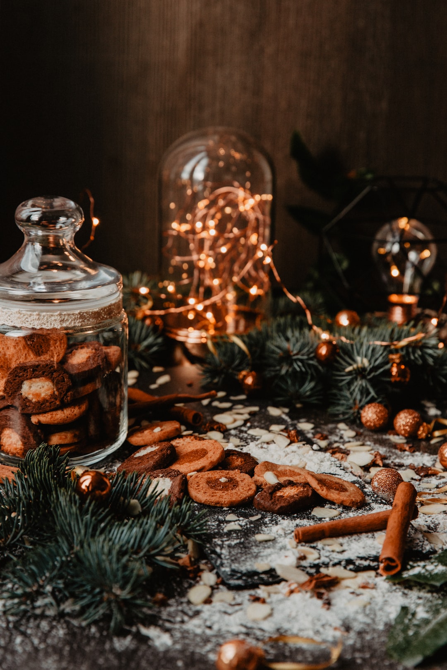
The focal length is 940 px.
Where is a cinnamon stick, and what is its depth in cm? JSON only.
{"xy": [345, 526], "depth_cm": 59.0}
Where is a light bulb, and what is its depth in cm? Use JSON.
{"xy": [404, 262], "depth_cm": 96.6}
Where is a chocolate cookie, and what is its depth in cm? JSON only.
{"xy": [37, 386], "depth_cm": 63.2}
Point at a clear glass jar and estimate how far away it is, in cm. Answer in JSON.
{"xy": [214, 234], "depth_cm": 98.2}
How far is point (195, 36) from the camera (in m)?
1.12
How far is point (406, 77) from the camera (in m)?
1.14
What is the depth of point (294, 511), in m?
0.62
